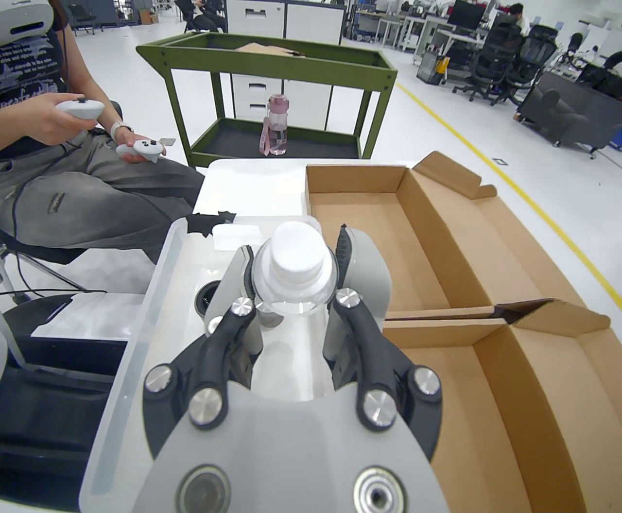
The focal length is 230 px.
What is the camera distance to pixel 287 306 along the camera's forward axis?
0.101m

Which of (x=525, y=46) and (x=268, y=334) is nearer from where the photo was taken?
(x=268, y=334)

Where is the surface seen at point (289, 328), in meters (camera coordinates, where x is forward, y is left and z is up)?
(0.324, 0.022, -0.113)

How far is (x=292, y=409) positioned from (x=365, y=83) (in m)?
0.752

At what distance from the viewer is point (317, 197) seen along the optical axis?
0.499 metres

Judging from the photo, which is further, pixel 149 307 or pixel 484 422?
pixel 484 422

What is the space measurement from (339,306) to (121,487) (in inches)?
11.90

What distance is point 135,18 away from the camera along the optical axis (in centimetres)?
410.1

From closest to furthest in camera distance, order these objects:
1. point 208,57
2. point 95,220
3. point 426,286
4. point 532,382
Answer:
point 532,382, point 426,286, point 95,220, point 208,57

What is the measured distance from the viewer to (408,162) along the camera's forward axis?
0.614 m

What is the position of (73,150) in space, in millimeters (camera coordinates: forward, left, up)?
(516, 550, 232)

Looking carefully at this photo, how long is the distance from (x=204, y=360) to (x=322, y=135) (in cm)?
113.4

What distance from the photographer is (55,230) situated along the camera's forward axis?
46.5 centimetres

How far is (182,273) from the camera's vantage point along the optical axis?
1.197ft

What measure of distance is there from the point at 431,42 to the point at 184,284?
5.092m

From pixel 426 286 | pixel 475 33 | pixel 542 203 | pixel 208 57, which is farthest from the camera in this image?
pixel 475 33

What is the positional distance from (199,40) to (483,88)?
4.227 meters

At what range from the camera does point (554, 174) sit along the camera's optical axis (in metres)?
1.968

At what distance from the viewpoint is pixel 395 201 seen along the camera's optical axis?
0.501m

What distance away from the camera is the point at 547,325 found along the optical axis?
0.900 ft

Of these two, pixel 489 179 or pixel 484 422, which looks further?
pixel 489 179

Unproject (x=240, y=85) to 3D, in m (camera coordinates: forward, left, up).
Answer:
(1.780, 0.505, 1.272)

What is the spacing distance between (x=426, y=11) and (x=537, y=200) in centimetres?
425.5
